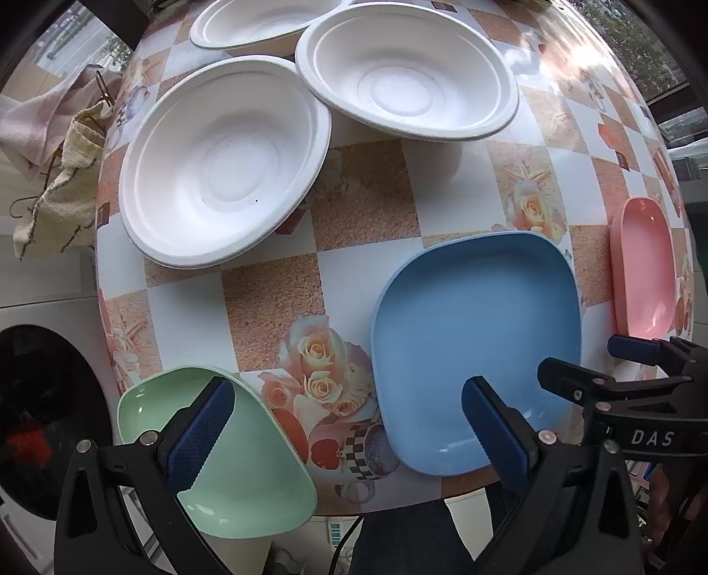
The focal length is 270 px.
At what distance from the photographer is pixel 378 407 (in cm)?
16.8

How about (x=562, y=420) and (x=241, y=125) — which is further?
(x=562, y=420)

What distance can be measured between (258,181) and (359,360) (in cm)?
12.7

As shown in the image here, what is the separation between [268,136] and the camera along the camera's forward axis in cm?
14.7

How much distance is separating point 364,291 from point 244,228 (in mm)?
82

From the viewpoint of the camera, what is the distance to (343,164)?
150 millimetres

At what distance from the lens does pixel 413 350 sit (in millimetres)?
163

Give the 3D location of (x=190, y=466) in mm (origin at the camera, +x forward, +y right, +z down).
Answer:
(62, -48, 51)

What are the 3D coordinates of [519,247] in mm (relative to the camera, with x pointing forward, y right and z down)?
(148, 111, -34)

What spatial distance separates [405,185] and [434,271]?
5.5 cm

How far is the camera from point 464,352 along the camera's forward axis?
0.163 m

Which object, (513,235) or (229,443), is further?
(229,443)

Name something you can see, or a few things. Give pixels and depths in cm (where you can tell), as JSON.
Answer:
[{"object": "pink plate", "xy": [644, 270]}, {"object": "dark round appliance door", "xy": [40, 416]}, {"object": "green plate", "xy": [248, 464], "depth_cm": 16.6}, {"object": "table", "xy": [367, 212], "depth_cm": 15.4}, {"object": "blue plate", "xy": [478, 335], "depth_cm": 16.2}]

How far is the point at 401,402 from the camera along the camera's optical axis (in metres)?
0.166

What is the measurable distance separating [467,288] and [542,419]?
0.397 feet

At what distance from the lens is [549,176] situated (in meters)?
0.150

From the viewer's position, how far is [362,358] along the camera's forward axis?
164 mm
